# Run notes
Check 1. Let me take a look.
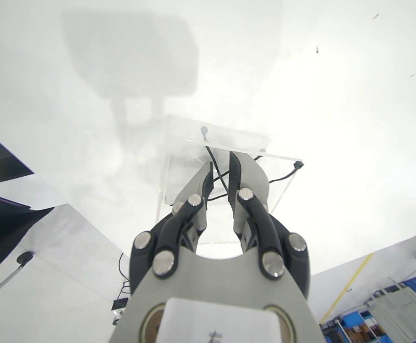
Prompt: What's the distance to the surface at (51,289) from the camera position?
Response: 117.6 centimeters

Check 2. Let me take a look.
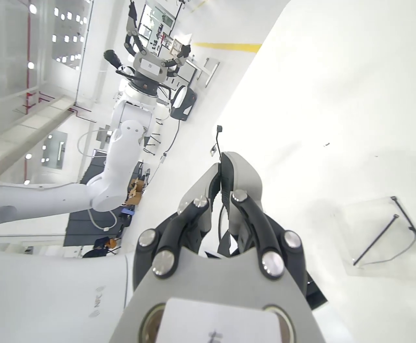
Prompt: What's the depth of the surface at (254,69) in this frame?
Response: 56.7 centimeters

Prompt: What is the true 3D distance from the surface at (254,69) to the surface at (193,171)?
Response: 181.8 centimeters

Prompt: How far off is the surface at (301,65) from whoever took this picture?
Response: 40.6 centimeters

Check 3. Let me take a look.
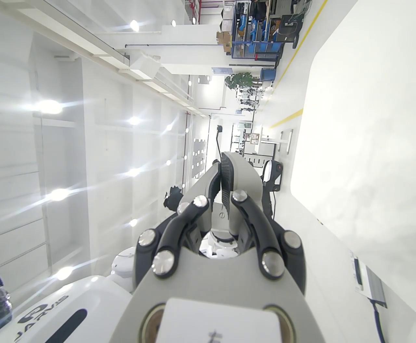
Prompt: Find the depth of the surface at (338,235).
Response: 33.0 centimeters

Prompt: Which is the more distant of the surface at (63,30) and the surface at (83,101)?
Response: the surface at (83,101)

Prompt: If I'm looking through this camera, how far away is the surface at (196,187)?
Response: 10.2 centimeters

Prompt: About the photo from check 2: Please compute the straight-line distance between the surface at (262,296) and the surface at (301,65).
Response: 52.0 centimeters

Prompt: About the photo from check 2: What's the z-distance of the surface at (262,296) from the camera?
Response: 5.0 centimeters

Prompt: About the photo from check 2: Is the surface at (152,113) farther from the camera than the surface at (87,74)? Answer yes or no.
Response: no

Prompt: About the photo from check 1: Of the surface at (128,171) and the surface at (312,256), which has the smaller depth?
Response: the surface at (128,171)

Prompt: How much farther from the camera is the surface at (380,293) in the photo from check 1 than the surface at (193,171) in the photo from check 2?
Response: 99.5 centimeters

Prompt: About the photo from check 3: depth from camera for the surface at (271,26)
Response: 345.2 centimeters

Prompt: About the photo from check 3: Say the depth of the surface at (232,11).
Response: 405.9 centimeters

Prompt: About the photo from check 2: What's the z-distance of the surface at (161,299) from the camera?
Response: 5.0 centimeters

